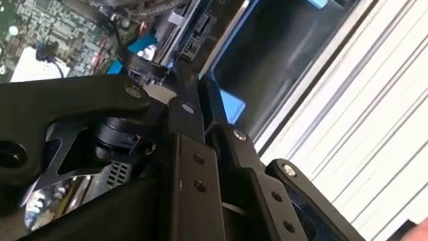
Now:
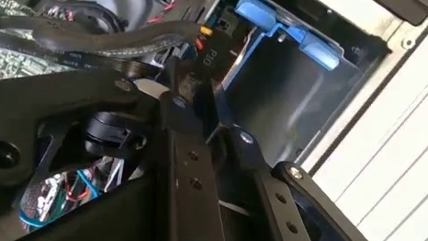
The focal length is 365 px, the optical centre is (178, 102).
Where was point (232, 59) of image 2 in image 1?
[241, 1]
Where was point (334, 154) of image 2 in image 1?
[332, 111]
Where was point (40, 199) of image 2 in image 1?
hidden
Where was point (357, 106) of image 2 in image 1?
[342, 37]
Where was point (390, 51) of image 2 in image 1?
out of view
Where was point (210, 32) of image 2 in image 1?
out of view
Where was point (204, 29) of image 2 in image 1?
out of view
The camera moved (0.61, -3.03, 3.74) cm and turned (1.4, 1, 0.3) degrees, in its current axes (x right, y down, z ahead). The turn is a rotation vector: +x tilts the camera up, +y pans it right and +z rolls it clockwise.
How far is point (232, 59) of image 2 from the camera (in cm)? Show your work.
Match in image 1: (241, 1)
Lens distortion: small
Without the rotation = (241, 1) rotated by (-1.4, -1, -0.3) degrees = (234, 11)
Disparity in y = 11 - 59 = -48 px
Pixels from centre = 11 - 102 = -91 px
Depth = (focal length * move down - pixels from centre * move ahead) / disparity = (365 * (-3.03) - (-91) * 3.74) / (-48) = (-1105.95 - (-340.34)) / (-48) = -765.61 / (-48) = 16.0 cm
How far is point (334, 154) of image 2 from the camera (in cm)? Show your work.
Match in image 1: (332, 111)
Lens distortion: small
Without the rotation = (332, 111) rotated by (-1.4, -1, -0.3) degrees = (325, 119)
Disparity in y = 119 - 154 = -35 px
Pixels from centre = 119 - 102 = 17 px
Depth = (focal length * move down - pixels from centre * move ahead) / disparity = (365 * (-3.03) - 17 * 3.74) / (-35) = (-1105.95 - 63.58) / (-35) = -1169.53 / (-35) = 33.4 cm
